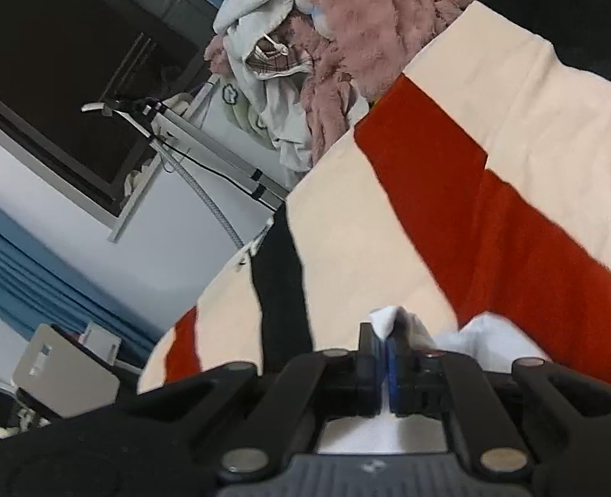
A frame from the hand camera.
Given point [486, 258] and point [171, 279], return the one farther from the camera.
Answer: point [171, 279]
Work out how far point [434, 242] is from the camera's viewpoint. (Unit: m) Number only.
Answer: 0.295
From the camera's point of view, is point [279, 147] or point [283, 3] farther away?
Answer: point [279, 147]
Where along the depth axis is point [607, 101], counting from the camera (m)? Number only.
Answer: 0.227
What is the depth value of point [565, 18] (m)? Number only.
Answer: 0.289
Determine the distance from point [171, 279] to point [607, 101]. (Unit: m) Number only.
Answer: 1.772
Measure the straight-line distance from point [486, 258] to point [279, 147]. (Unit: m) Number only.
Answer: 1.060
